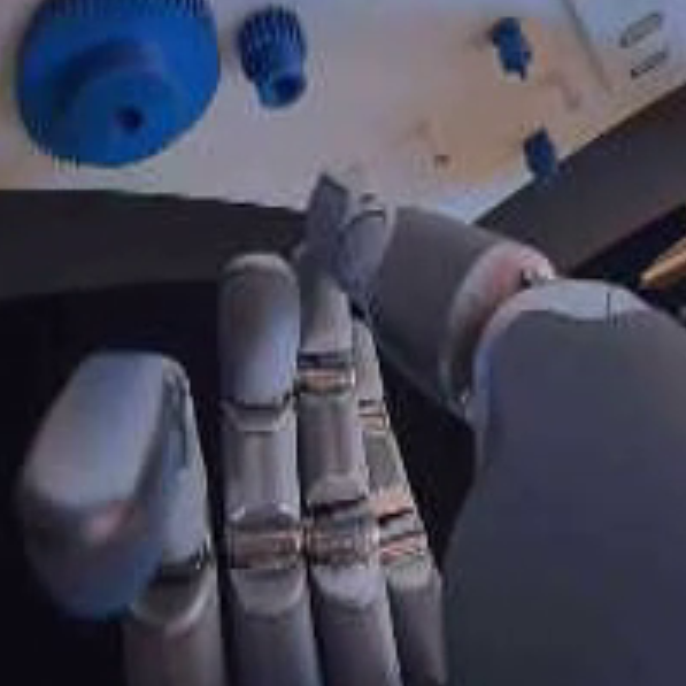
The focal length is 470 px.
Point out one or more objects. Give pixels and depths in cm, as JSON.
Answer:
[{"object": "blue gear", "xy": [115, 63], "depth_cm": 11.5}]

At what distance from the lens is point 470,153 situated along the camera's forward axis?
27.0 cm

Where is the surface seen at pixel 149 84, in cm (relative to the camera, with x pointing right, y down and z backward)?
(-5.6, -5.8, -12.3)

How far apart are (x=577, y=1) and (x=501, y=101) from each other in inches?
2.80

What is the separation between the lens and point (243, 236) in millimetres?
275

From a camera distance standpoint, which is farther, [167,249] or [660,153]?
[660,153]

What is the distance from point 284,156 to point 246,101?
42mm

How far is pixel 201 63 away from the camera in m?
0.134

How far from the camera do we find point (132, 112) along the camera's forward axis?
0.131m

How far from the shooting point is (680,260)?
4.472ft

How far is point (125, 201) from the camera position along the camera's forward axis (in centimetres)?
20.5

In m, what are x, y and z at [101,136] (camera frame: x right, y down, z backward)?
(-0.073, -0.049, -0.130)

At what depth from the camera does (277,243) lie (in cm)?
28.9

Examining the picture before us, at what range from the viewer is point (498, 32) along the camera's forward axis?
0.176m

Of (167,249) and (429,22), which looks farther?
(167,249)

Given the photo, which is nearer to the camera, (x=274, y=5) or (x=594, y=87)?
(x=274, y=5)

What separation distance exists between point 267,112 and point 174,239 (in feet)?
0.297

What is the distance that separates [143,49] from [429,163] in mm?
183
